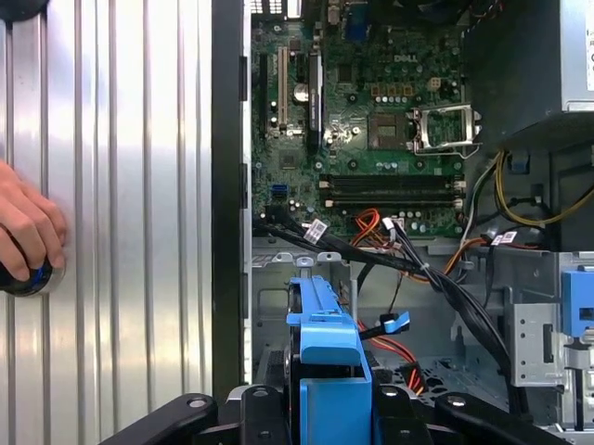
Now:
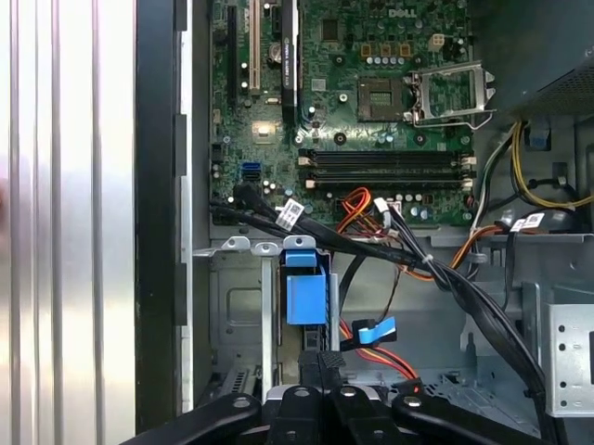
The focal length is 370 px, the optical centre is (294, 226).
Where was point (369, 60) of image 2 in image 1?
[378, 99]
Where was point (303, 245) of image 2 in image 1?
[332, 259]
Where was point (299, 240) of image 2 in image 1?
[329, 255]
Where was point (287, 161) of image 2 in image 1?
[308, 183]
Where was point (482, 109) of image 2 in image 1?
[471, 143]
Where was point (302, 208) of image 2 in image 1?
[325, 226]
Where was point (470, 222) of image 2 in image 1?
[460, 234]
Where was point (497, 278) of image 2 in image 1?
[481, 282]
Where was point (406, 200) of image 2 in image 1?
[407, 217]
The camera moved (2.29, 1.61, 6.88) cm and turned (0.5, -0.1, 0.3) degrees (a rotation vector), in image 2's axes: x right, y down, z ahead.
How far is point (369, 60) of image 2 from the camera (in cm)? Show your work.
In image 1: (378, 99)
Lens distortion: small
Corrected for the turn = (378, 99) rotated by (-0.5, 0.1, -0.3) degrees = (378, 102)
Shift in y = 102 - 60 = 42 px
Pixels from centre = 102 - 226 = -124 px
Depth = (focal length · move down - pixels from centre · move ahead) / shift = (370 · 1.61 - (-124) · 6.88) / 42 = (595.7 - (-853.12)) / 42 = 1448.82 / 42 = 34.5 cm
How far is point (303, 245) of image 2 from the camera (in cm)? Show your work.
In image 1: (332, 259)
Lens distortion: small
Corrected for the turn = (332, 259) rotated by (-0.5, 0.1, -0.3) degrees = (333, 262)
Shift in x = 333 - 303 = 30 px
Pixels from centre = 333 - 294 = 39 px
Depth = (focal length · move right - pixels from centre · move ahead) / shift = (370 · 2.29 - 39 · 6.88) / 30 = (847.3 - 268.32) / 30 = 578.98 / 30 = 19.3 cm
